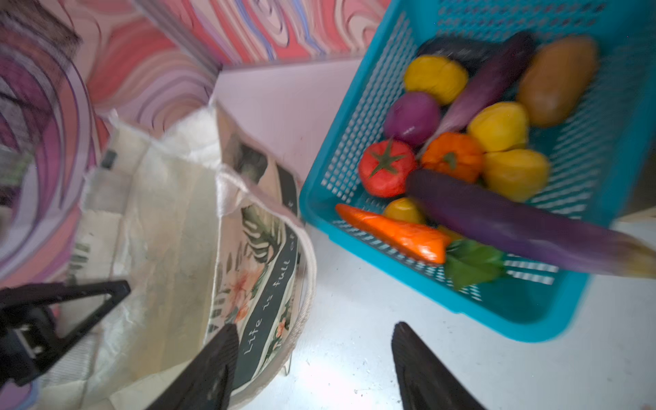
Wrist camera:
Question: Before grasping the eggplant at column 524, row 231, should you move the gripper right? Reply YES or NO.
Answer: YES.

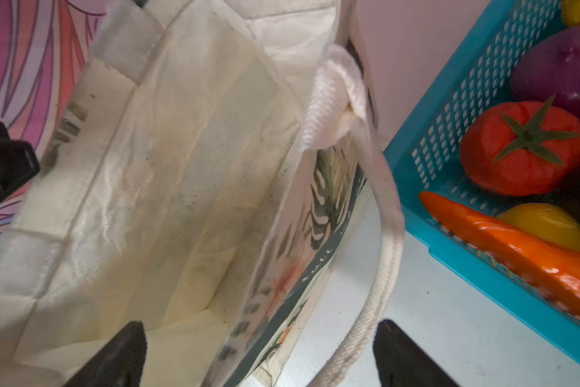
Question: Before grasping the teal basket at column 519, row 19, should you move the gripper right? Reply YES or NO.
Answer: YES.

